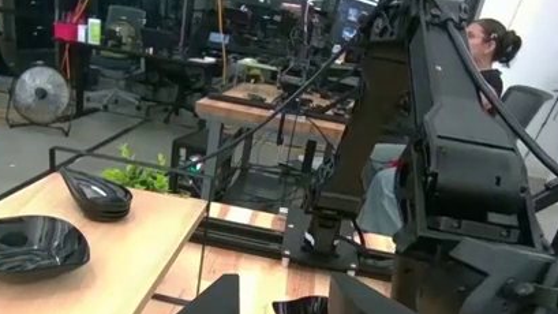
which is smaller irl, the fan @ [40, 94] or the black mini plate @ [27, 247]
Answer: The black mini plate
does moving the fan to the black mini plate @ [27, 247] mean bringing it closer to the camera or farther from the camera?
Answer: Closer
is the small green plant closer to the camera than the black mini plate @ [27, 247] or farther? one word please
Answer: Farther
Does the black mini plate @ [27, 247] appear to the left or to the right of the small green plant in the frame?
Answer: Left
